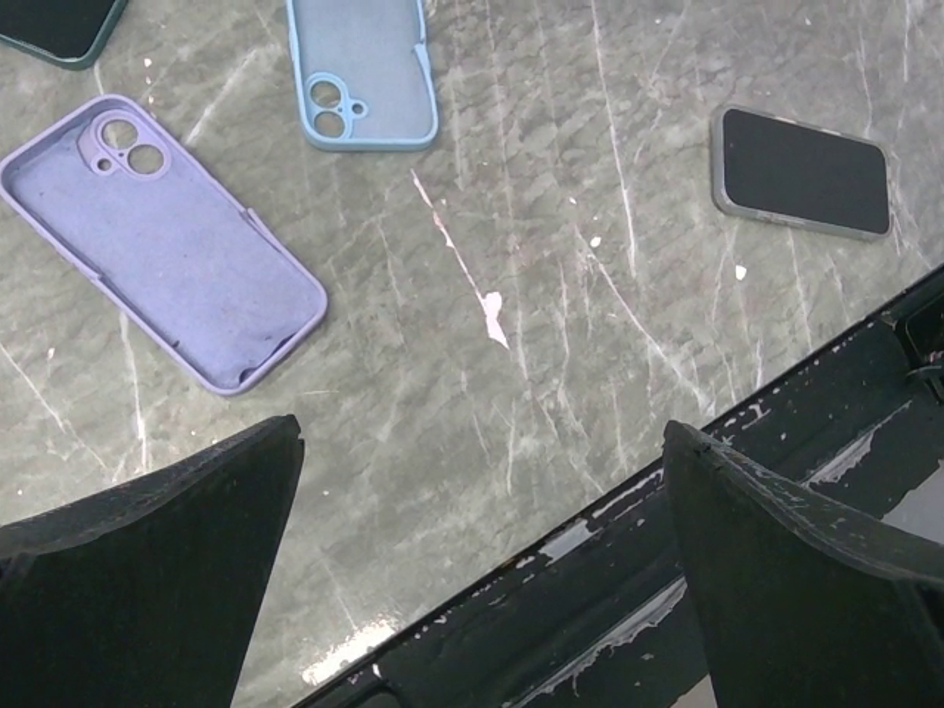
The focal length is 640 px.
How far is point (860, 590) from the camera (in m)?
0.067
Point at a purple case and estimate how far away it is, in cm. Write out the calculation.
Location: (176, 251)
Edges: (47, 130), (287, 353)
Apparent size = √((287 - 47)² + (353 - 130)²) = 328 px
Real size ≈ 15.4 cm
Depth = focal length · real size / apparent size = 640 · 15.4 / 328 = 30.0 cm
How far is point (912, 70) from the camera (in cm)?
50.8
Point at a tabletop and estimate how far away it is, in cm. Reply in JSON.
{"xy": [590, 339], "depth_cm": 38.3}
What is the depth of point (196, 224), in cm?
32.0
